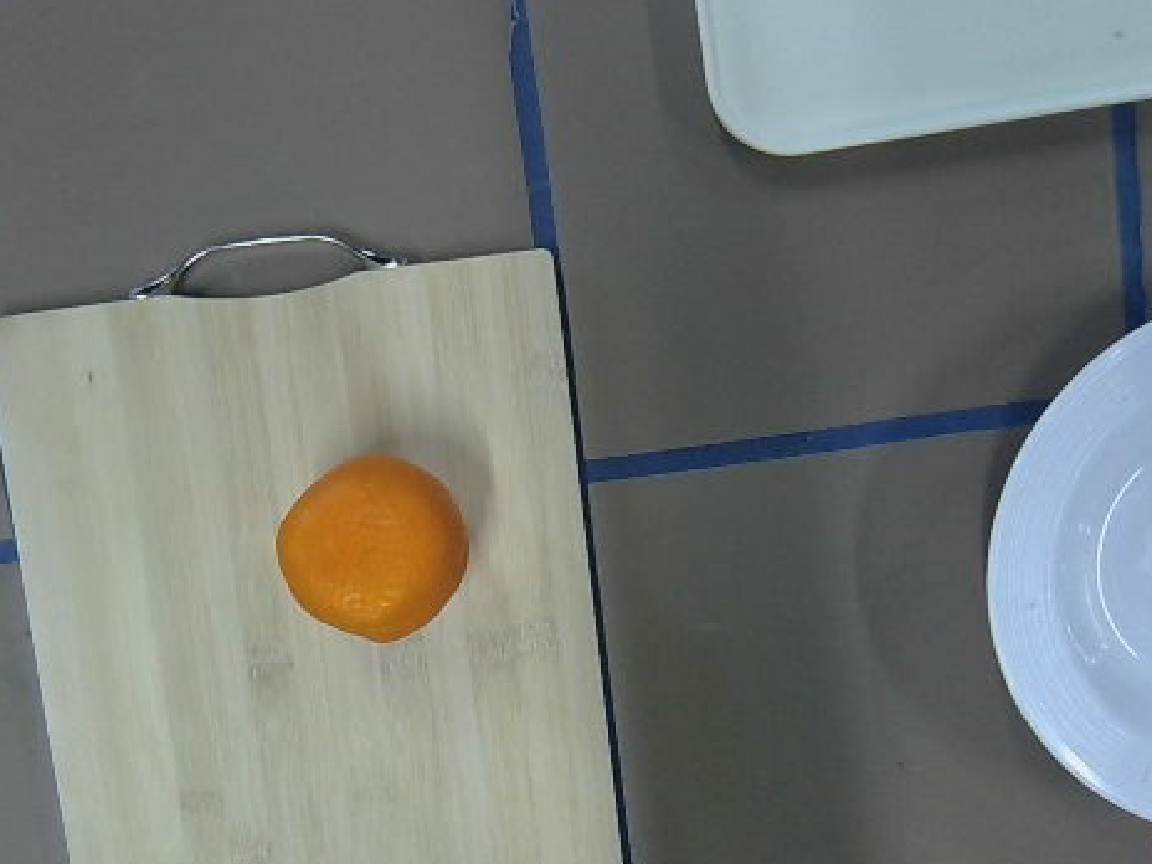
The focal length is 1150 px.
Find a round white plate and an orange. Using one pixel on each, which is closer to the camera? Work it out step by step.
Round white plate: pixel (1138, 535), depth ≈ 48.6 cm
Orange: pixel (371, 547), depth ≈ 43.0 cm
Depths: 43.0 < 48.6
Closer to the camera: orange
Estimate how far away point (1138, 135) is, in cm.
47.1
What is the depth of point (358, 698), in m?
0.50
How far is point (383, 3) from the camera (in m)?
0.47
